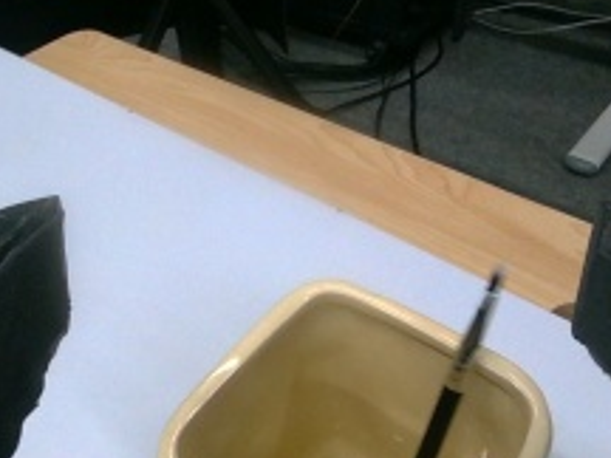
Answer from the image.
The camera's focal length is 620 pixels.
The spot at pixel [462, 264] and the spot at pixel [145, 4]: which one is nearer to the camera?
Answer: spot at pixel [462, 264]
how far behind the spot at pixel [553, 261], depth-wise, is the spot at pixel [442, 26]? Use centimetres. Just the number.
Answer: 145.4
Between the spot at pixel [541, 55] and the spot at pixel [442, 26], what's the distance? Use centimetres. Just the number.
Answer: 29.0
